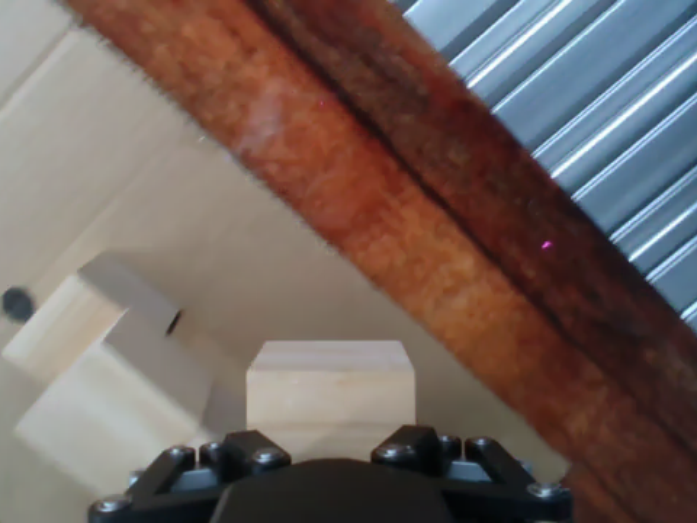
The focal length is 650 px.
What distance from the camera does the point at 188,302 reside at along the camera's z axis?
0.427m

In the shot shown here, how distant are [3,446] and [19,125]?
8.60 inches

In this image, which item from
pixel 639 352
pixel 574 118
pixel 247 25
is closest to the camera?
pixel 247 25

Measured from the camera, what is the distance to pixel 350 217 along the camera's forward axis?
424mm

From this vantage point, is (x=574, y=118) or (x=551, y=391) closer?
(x=574, y=118)

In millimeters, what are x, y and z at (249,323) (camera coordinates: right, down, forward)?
(-66, 41, 433)

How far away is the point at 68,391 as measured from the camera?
12.29 inches

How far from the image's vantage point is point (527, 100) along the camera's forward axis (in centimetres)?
41.9

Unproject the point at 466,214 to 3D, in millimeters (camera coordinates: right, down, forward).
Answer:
(78, -31, 432)

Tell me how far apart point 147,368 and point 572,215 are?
285 millimetres

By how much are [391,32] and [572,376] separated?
26.5cm

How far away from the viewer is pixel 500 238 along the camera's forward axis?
437mm

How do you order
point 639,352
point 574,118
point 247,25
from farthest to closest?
point 639,352, point 574,118, point 247,25

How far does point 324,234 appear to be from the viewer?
16.73 inches

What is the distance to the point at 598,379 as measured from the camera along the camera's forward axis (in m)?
0.467

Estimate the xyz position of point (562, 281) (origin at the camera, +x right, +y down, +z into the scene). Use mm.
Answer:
(146, 13, 448)

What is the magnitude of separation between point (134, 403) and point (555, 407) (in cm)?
29.5

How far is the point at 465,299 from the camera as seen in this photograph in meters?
0.445

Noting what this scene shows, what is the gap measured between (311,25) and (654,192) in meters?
0.249

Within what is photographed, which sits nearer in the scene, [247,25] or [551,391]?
[247,25]

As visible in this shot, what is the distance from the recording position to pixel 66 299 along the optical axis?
35.3cm

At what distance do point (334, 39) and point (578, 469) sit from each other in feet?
1.138

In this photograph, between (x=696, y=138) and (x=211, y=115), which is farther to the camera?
(x=696, y=138)
